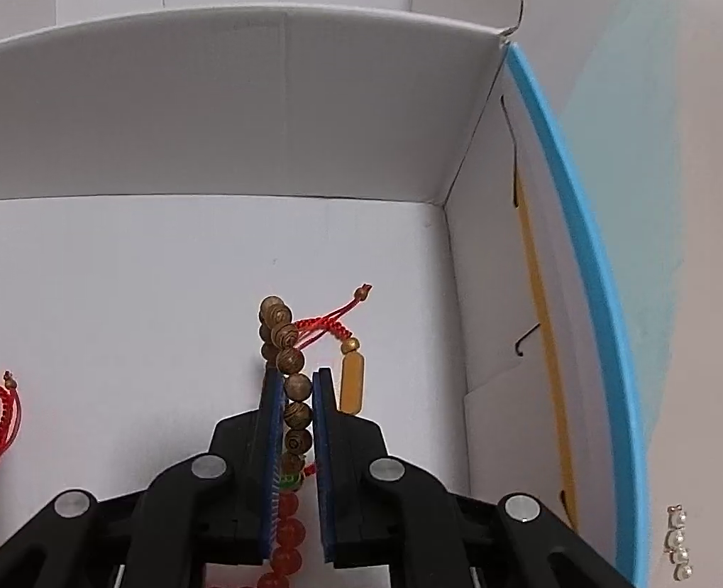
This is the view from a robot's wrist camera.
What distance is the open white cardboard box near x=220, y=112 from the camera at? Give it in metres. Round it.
0.19 metres
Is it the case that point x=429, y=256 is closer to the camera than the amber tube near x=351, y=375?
nope
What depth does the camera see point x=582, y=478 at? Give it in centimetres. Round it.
11 centimetres
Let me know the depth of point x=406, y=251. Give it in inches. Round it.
9 inches
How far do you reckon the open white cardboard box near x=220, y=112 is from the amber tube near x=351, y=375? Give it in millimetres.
139 millimetres
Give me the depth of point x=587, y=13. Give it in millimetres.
519 millimetres
